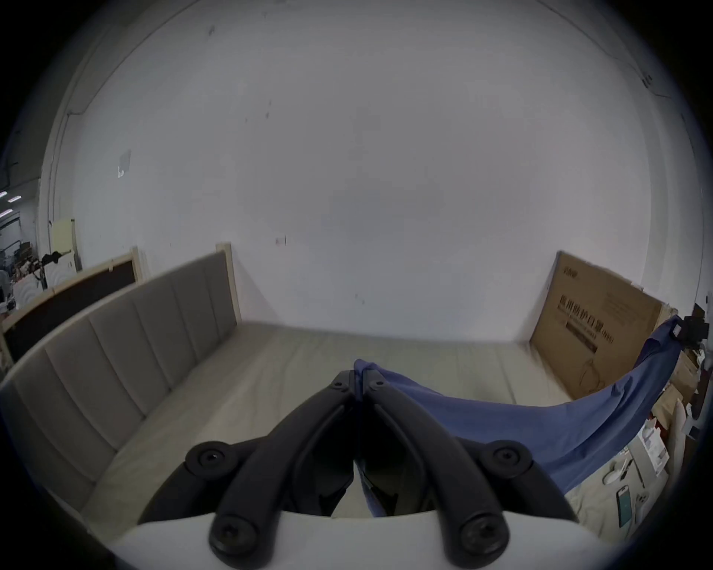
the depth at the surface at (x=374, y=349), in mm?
802 millimetres
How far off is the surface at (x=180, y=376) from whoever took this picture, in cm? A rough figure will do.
52 centimetres
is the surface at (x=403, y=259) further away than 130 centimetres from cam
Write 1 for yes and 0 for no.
0
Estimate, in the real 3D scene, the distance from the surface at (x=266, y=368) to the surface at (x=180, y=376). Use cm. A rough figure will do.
33 centimetres
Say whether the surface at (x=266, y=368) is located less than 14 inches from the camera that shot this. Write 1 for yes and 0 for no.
0
